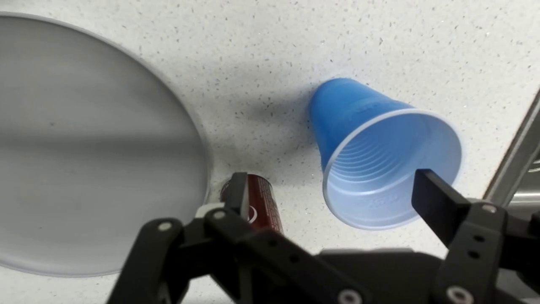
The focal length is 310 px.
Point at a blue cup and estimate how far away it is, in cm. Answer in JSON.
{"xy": [377, 151], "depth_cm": 25.7}
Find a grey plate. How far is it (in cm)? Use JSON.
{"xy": [103, 159], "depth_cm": 28.6}
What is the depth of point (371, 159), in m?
0.26
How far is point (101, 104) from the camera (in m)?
0.26
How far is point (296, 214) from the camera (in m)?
0.36
